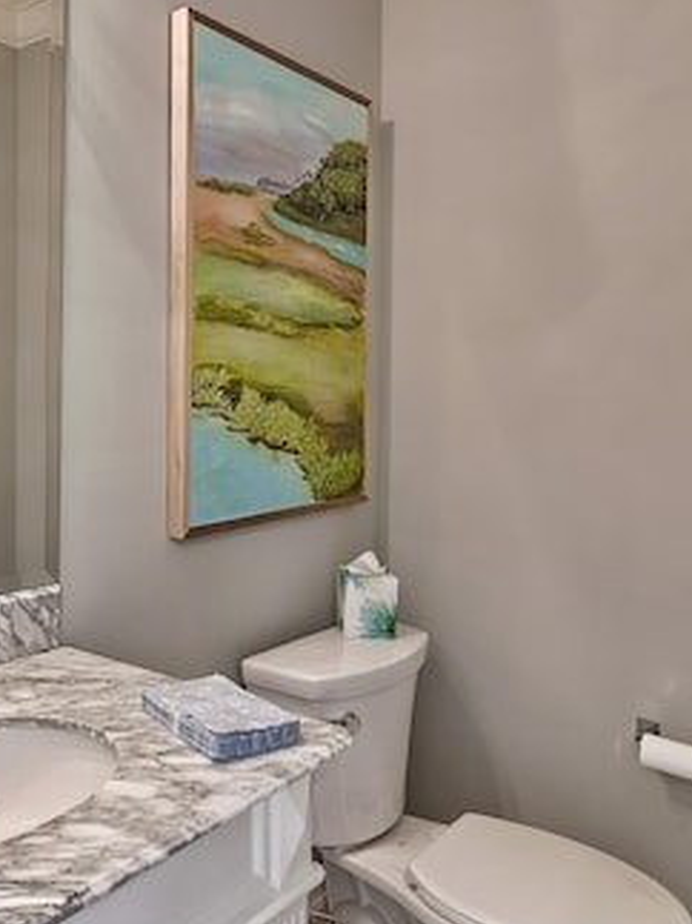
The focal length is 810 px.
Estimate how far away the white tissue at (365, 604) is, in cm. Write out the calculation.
Endpoints: (369, 558), (369, 640)
True size ~ 17.6 cm
Apparent size = 640 - 558 = 82 px
Depth = focal length * true size / apparent size = 810 * 17.6 / 82 = 173.9 cm
